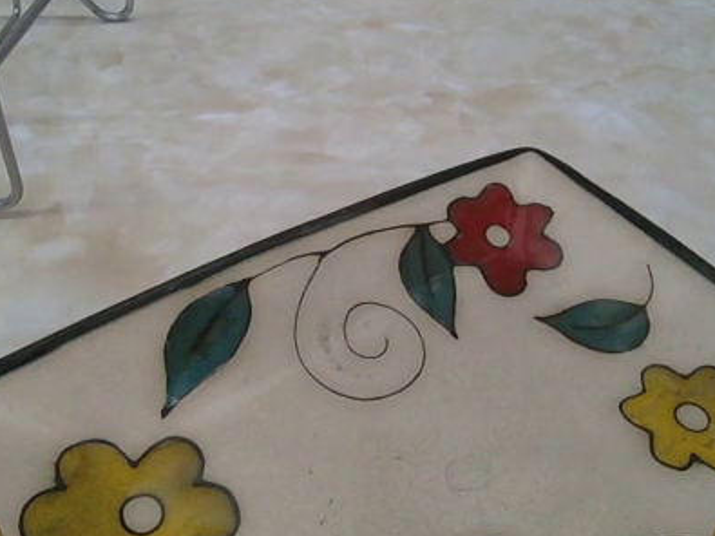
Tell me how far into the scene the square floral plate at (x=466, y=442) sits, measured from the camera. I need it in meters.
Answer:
0.187 m
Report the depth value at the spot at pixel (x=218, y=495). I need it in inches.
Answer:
6.9 in
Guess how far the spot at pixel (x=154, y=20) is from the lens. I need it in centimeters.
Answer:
37.0 cm
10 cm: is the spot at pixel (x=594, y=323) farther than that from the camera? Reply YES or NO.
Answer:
YES
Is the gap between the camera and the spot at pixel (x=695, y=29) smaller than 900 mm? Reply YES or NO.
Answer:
YES
